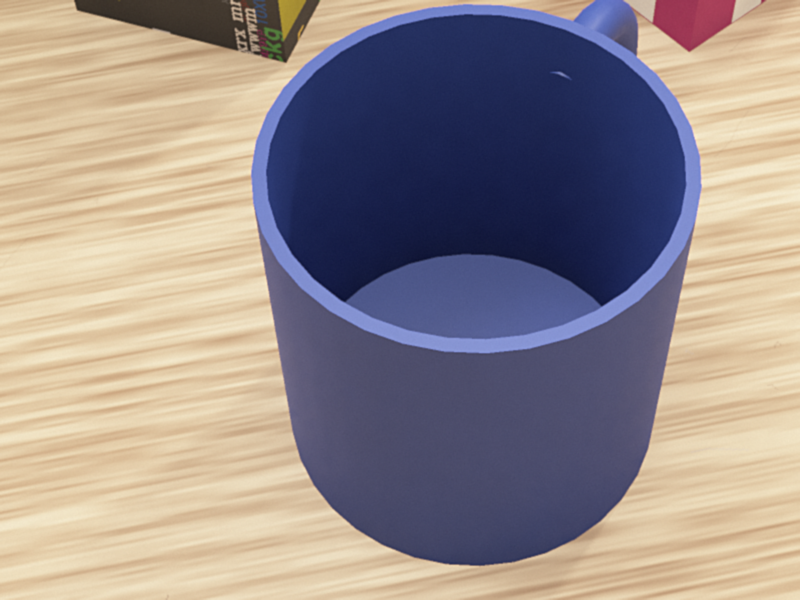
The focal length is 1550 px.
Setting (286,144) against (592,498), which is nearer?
(286,144)

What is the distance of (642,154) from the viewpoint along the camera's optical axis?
0.335 meters

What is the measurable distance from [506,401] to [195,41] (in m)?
0.201

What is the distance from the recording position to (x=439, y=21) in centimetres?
33.3

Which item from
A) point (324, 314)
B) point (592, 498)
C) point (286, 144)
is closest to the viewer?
point (324, 314)

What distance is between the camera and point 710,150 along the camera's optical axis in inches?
16.76

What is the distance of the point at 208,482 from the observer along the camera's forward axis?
14.63 inches

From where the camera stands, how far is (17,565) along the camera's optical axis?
361mm

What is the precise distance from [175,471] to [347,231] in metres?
0.071

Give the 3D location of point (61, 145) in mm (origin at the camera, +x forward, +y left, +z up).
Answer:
(434, 95, 43)

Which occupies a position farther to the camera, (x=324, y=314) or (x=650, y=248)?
(x=650, y=248)

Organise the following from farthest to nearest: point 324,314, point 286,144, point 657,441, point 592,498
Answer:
point 657,441 > point 592,498 > point 286,144 > point 324,314

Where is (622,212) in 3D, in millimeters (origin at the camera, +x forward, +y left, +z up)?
(357, -51, 20)

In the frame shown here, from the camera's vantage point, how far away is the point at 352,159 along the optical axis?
0.356 m

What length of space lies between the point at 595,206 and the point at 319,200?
0.215 feet

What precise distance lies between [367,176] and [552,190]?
0.148ft

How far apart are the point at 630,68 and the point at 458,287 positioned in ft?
0.306

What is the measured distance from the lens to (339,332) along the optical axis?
0.293 meters

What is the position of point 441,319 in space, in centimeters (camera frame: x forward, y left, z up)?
(39.2, -1.0, -0.5)

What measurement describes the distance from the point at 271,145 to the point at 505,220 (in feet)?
0.302

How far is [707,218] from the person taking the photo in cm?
41.2

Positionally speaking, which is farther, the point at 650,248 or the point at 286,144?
the point at 650,248

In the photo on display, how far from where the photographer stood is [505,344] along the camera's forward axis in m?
0.284
